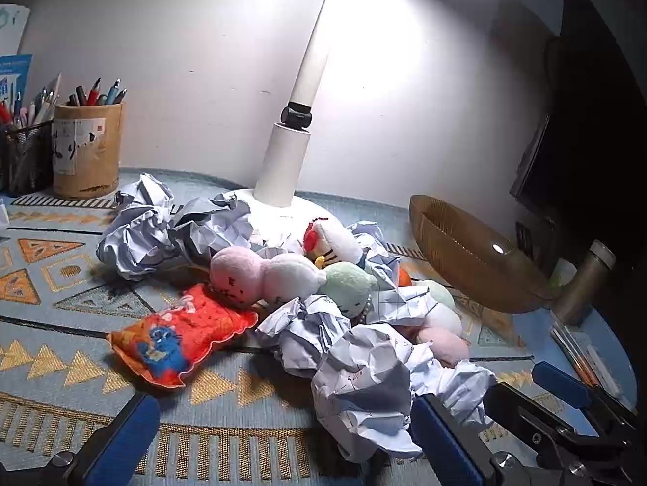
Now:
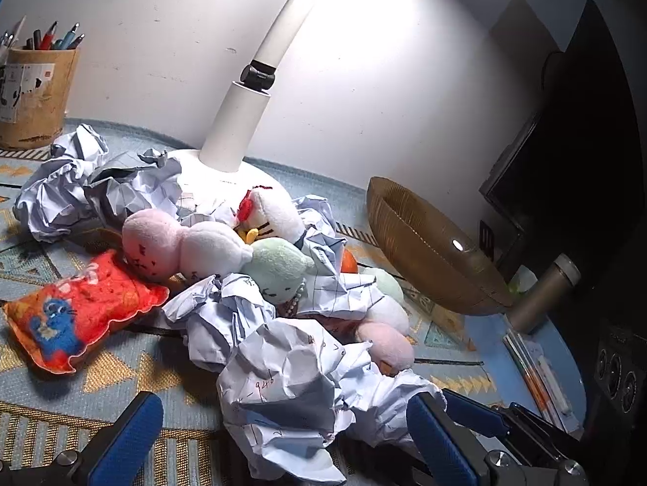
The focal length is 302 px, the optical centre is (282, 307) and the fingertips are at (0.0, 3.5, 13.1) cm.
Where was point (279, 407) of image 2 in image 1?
[367, 393]
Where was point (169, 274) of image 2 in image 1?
[253, 301]
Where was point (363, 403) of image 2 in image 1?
[431, 391]
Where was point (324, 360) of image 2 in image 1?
[399, 354]
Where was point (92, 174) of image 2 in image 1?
[173, 219]
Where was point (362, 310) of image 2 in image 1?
[421, 317]
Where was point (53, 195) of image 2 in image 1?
[137, 238]
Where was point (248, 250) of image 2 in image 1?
[322, 275]
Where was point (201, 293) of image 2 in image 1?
[291, 312]
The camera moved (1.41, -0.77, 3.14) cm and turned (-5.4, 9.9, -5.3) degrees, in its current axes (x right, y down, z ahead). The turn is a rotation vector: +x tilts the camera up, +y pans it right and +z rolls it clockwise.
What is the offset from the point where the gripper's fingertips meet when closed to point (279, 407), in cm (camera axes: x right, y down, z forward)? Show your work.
Match in image 1: (367, 393)
Lens distortion: small
Without the rotation = (367, 393) rotated by (5.4, -9.9, 5.3) degrees = (305, 366)
Shift in y = 366 - 407 = -41 px
Pixels from centre = 366 - 307 = 59 px
Depth = (focal length × move down - pixels from centre × move ahead) / shift = (302 × (-0.77) - 59 × 3.14) / (-41) = (-232.54 - 185.26) / (-41) = -417.8 / (-41) = 10.2 cm
Right of the camera = (x - centre x) × depth / focal length = (279 - 282) × 10.2 / 302 = -0.1 cm
Down from the camera = (y - centre y) × depth / focal length = (407 - 307) × 10.2 / 302 = 3.4 cm
Offset = (right, down, depth) - fingertips = (-0.1, 3.4, 10.2) - (0.0, 3.5, 13.1) = (-0.1, -0.1, -2.9) cm
Would closing now pinch that exact spot? maybe
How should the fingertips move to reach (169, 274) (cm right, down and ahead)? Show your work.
Match in image 1: (253, 301)
Lens distortion: too large to triangulate
Depth ≈ 16.9 cm
Right of the camera ≈ -6.7 cm
Down from the camera ≈ -1.9 cm
Offset = (right, down, depth) - fingertips = (-6.7, -1.9, 16.9) - (0.0, 3.5, 13.1) = (-6.7, -5.4, 3.8) cm
Would closing now pinch that exact spot? no
